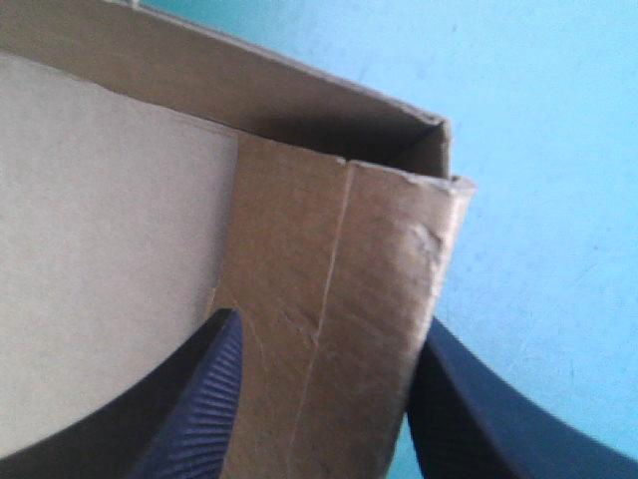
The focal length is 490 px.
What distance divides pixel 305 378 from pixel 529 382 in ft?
0.463

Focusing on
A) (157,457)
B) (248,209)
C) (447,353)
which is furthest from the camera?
(248,209)

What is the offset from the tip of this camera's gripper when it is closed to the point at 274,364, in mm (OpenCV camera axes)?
(-14, 10, 18)

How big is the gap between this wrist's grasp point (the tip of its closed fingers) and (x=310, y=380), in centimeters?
0.9

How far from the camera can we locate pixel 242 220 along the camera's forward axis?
0.601ft

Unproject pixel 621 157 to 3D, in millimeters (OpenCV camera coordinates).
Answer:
(130, -25, 213)

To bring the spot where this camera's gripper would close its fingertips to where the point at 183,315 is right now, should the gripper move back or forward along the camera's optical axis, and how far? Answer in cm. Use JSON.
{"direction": "forward", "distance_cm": 8.2}

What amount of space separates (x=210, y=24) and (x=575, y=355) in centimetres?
21.0

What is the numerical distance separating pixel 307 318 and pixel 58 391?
13.7 centimetres

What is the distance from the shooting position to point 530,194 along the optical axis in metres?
0.212

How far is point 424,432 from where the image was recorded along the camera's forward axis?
0.102 m

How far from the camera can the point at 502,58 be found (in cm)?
20.4

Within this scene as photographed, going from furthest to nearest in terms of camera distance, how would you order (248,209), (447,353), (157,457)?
(248,209) > (447,353) > (157,457)

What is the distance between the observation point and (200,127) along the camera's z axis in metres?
0.196

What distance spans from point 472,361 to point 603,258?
0.512 ft

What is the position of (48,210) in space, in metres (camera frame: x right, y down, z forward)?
(-0.106, -0.002, 0.195)

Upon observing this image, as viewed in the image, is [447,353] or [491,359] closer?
[447,353]

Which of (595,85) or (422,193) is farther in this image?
(595,85)

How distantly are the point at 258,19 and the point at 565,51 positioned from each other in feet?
0.415

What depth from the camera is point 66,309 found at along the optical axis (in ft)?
0.656

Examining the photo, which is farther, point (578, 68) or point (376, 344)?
point (578, 68)

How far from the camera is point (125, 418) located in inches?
2.87

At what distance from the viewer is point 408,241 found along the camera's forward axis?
103 millimetres

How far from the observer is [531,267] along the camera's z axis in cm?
21.6

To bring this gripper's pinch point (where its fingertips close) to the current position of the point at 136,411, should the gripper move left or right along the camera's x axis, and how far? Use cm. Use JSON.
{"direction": "left", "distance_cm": 2.9}

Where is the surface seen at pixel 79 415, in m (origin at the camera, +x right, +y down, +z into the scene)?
(-0.098, 0.082, 0.205)

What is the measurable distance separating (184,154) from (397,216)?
11.9 cm
